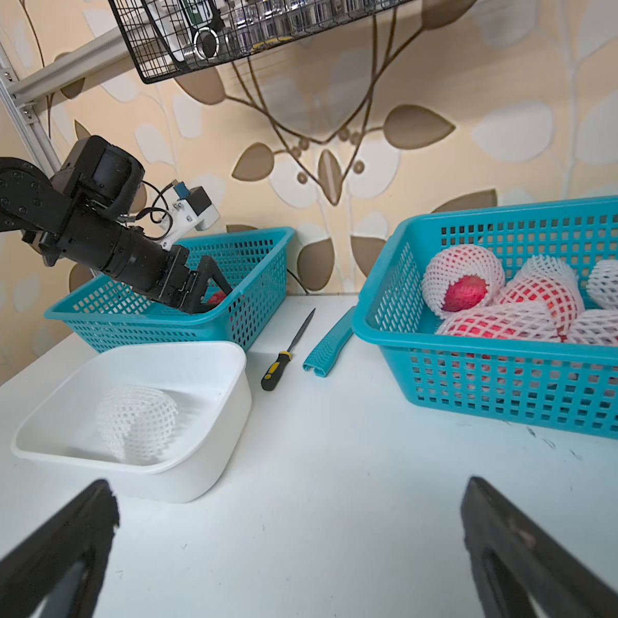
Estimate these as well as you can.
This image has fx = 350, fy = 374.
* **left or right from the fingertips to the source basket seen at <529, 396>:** right
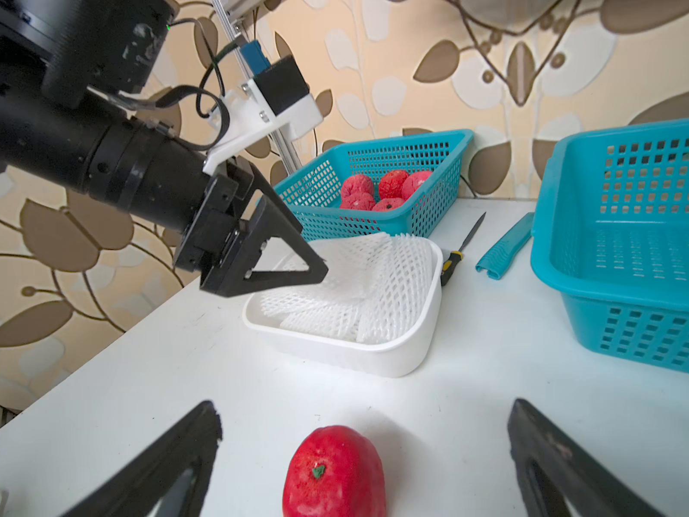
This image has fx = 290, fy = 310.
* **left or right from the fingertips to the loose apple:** left
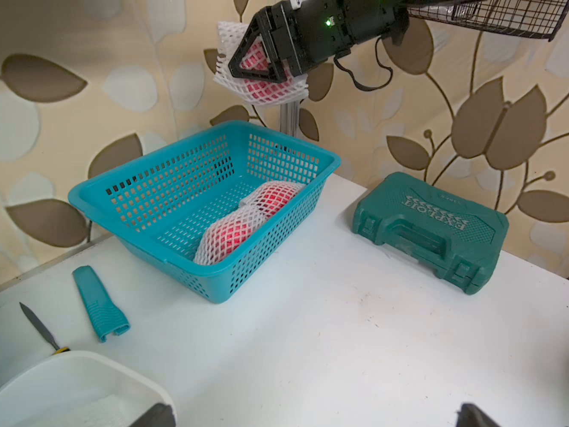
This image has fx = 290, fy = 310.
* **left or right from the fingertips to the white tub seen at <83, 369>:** left
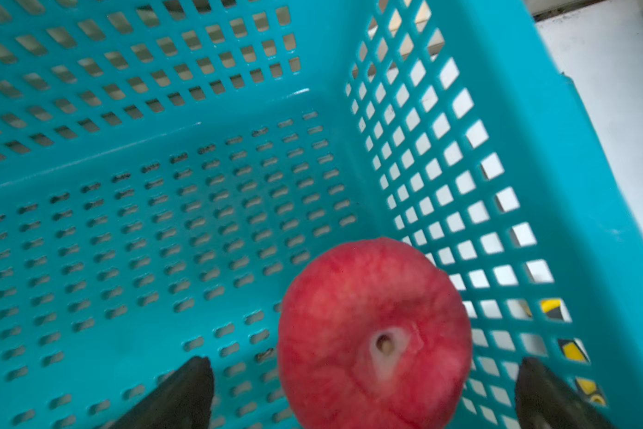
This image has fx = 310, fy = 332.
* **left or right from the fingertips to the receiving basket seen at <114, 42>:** left
